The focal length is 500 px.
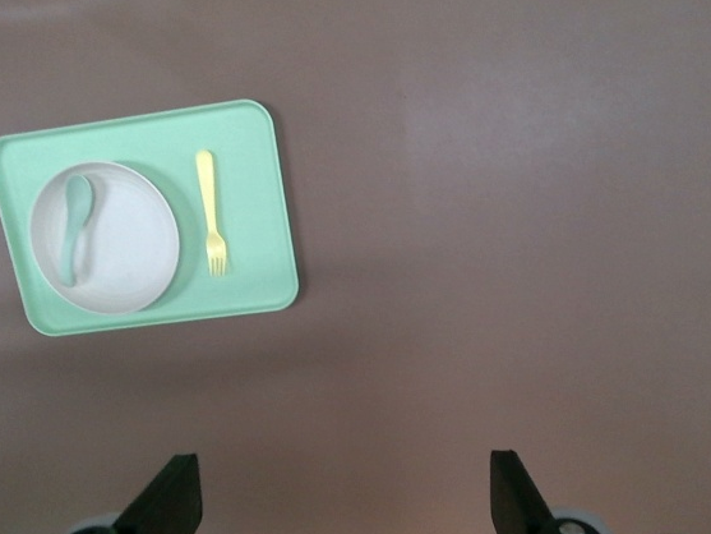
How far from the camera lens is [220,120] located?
627 millimetres

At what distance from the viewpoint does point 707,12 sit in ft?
1.805

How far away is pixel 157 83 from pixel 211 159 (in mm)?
113

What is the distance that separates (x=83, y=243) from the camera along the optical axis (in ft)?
2.190

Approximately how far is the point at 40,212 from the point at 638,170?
0.757 metres

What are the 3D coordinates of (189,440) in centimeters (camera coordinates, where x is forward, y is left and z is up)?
(70.2, 23.5, -24.5)

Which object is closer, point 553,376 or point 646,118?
point 646,118

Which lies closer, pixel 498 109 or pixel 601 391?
pixel 498 109

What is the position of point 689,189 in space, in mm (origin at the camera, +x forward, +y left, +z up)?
(581, -407, 94)

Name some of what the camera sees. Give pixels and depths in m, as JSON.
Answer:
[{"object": "fork", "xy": [209, 226], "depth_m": 0.647}, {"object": "whole tray", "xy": [255, 199], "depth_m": 0.637}, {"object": "plate", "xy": [127, 251], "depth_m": 0.663}]

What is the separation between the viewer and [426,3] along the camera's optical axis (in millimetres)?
582

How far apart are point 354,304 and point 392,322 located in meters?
0.055

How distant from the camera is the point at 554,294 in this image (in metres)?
0.617

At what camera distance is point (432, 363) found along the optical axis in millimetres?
648

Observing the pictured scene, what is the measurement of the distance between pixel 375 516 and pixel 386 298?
0.319 m

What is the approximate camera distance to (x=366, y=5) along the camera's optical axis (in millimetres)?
589

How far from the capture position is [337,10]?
59.4cm
